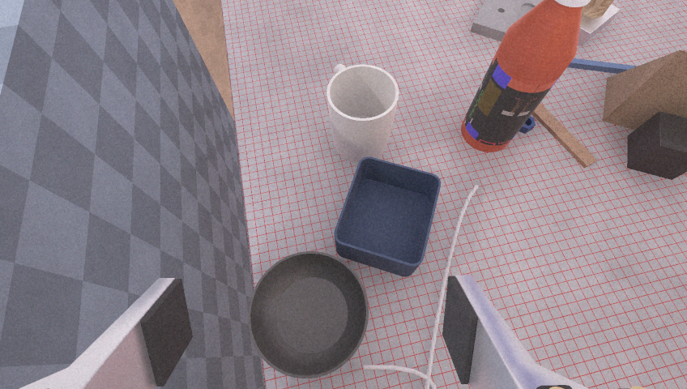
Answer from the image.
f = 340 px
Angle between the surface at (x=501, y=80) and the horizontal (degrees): 90°
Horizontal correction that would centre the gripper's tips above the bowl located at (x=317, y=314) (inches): 1.3 inches
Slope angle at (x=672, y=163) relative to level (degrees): 90°
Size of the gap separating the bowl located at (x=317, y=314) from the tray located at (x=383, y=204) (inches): 0.4 inches
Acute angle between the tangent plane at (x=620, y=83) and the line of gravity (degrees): 0°
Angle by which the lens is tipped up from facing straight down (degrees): 25°
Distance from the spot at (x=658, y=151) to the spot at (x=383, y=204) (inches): 11.5 inches
